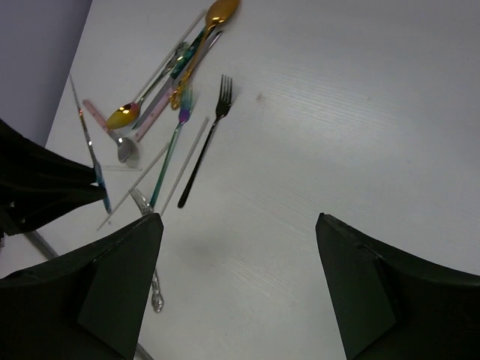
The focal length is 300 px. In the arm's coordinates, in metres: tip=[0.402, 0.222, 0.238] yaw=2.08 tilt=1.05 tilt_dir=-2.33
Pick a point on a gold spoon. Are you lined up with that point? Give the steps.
Gold spoon: at (219, 11)
Spot straight below the gripper: (333, 216)
Gap right in the picture ≈ -0.146 m
Gap up in the picture ≈ 0.305 m
Picture right, in the arm's axes = (cos(yaw), sin(yaw)) = (cos(2.08), sin(2.08)) = (-0.487, 0.873)
Picture up, in the arm's axes = (-sin(yaw), cos(yaw)) = (-0.873, -0.487)
Move = gap right × picture right + gap up × picture up = -0.146 × (-0.487, 0.873) + 0.305 × (-0.873, -0.487) = (-0.195, -0.276) m
Goal = tip + move = (0.402, 0.222) + (-0.195, -0.276) = (0.207, -0.054) m
Distance to move = √((-0.195)² + (-0.276)²) = 0.338 m
Lined up (within 0.02 m)? 0.338 ≥ 0.02, so no
